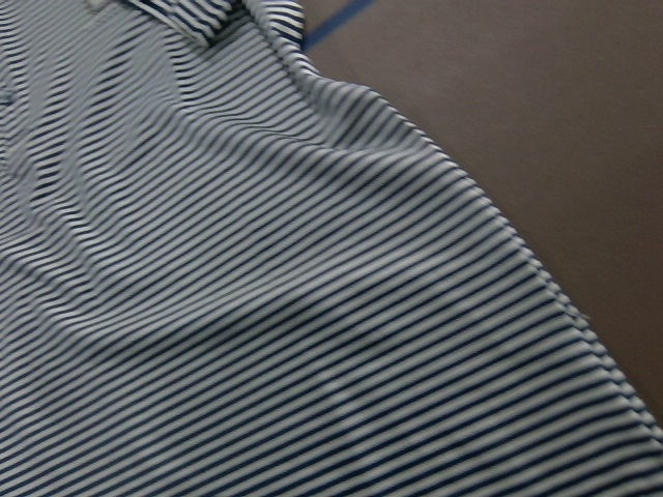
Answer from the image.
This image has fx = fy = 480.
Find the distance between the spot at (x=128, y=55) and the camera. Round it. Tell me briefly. The depth of the spot at (x=128, y=55) is 34 cm.
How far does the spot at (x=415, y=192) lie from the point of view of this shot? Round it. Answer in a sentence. Along the camera's viewing axis, the spot at (x=415, y=192) is 24 cm out.
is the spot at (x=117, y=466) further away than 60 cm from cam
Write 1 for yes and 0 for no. 0
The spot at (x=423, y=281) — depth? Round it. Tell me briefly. The spot at (x=423, y=281) is at a depth of 23 cm.
